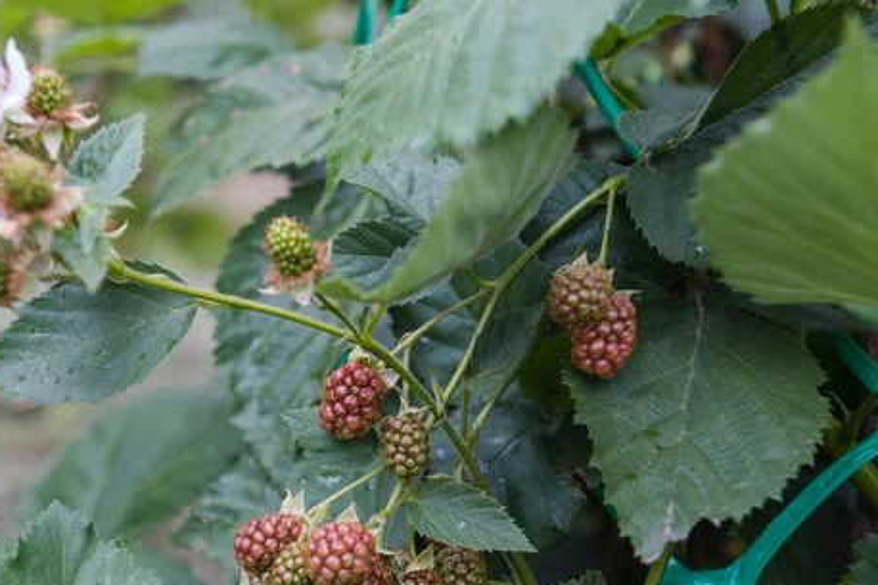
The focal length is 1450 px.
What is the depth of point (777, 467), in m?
0.337
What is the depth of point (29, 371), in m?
0.359
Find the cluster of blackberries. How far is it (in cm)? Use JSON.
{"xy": [593, 317], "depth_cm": 35.1}
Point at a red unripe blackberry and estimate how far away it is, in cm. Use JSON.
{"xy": [606, 340], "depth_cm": 35.2}
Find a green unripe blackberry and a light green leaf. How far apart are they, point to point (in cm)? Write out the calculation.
Green unripe blackberry: at (579, 294), depth: about 34.8 cm
Light green leaf: at (700, 419), depth: about 35.0 cm
Difference in the image plane: about 4.2 cm
Depth difference = 35.0 - 34.8 = 0.2 cm
Total distance = sqrt(difference in the image plane^2 + depth difference^2) = sqrt(4.2^2 + 0.2^2) = 4.2 cm
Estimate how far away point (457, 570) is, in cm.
36.2
